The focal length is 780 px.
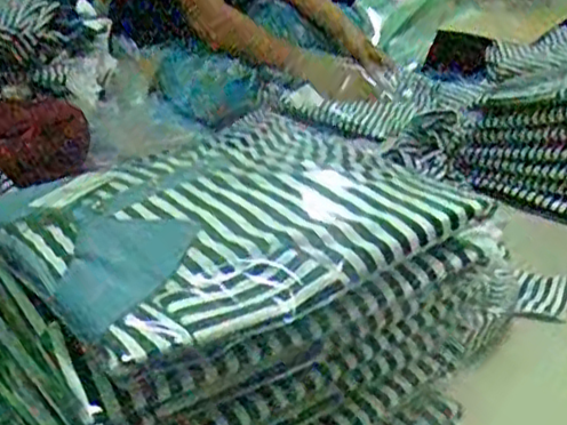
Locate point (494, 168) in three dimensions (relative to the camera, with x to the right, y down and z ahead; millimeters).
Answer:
(326, -68, 1213)

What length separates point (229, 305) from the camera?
16.39 inches

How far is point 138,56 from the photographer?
4.820ft

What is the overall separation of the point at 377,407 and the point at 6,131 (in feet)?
3.558

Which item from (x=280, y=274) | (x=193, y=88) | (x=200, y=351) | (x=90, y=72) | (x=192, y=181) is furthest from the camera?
(x=193, y=88)

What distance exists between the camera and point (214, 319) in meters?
0.406

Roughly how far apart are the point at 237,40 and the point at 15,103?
18.56 inches

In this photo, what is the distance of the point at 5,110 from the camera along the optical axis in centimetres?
136.7

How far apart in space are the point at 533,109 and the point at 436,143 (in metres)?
0.154

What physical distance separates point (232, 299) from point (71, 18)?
3.449 ft

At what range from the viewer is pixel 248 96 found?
1606 mm

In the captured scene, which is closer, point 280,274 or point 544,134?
point 280,274

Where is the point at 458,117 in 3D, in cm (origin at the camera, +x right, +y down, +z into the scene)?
(27.6, -15.0, 123.1)

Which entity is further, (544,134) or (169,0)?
(169,0)

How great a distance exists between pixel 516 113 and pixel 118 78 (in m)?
0.712

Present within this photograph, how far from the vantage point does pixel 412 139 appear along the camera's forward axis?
1244 mm

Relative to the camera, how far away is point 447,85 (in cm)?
155.5

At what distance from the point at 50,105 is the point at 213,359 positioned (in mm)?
1099

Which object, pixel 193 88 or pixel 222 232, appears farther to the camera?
pixel 193 88

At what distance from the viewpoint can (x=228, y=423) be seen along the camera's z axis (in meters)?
0.440

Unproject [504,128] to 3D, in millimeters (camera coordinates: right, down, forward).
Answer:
(340, -129, 1207)

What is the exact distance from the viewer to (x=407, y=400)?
1.734 ft

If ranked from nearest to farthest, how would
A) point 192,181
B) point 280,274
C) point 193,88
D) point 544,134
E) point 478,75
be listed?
point 280,274, point 192,181, point 544,134, point 193,88, point 478,75
